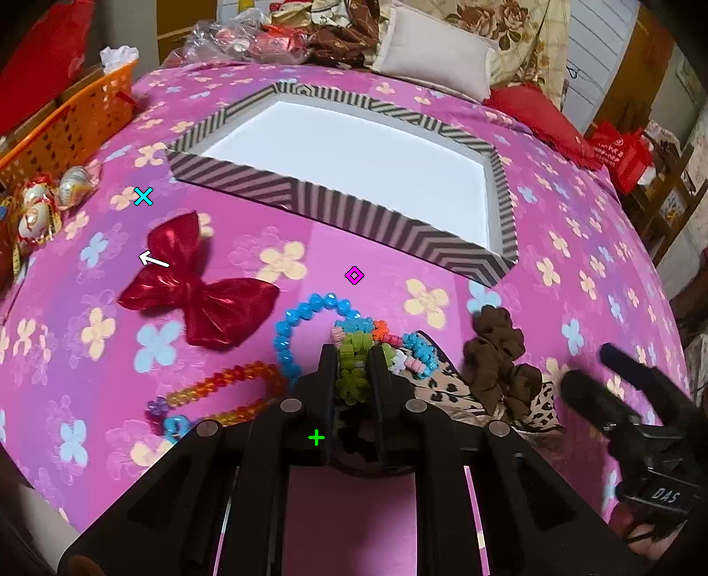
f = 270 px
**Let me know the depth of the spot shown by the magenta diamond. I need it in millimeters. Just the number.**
195

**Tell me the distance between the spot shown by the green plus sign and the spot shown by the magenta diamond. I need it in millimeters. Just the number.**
137

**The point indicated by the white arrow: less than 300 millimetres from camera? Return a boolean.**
True

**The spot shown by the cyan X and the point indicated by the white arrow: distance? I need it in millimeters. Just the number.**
88

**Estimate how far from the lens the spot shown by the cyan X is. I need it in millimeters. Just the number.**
208

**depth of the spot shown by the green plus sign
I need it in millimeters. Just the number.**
69

